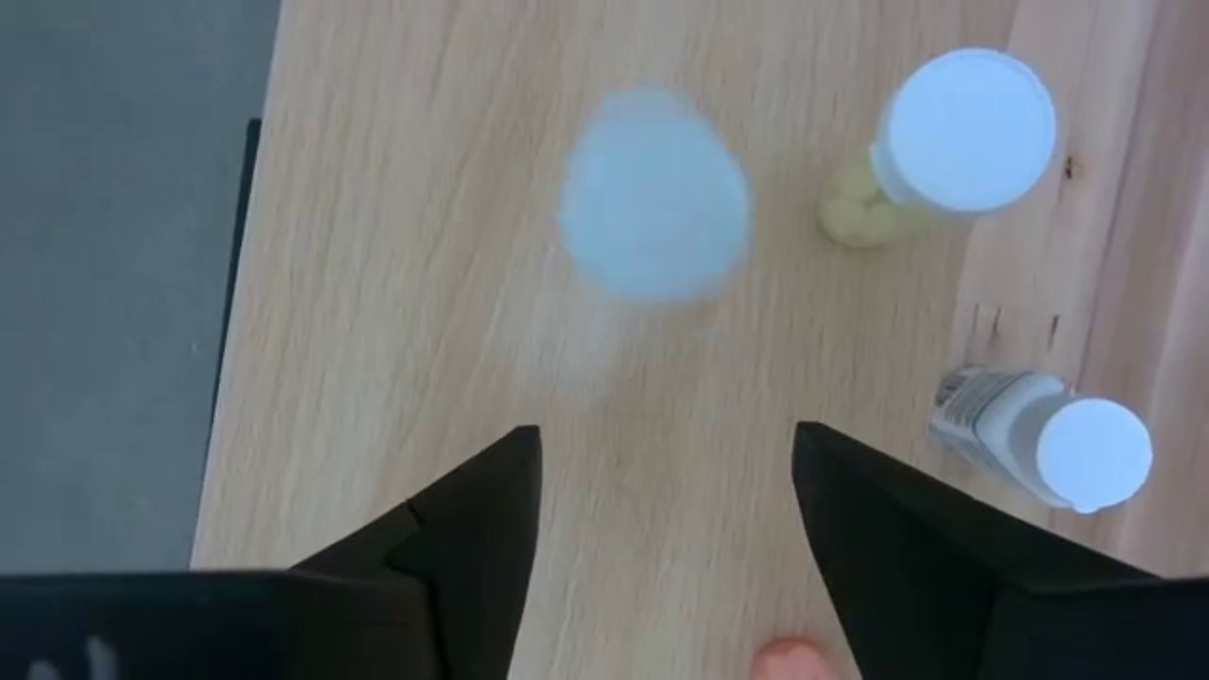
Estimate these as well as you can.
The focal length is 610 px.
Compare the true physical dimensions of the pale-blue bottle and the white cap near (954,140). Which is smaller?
the white cap
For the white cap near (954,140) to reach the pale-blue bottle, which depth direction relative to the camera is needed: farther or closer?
farther
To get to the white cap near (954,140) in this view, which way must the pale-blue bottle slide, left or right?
right
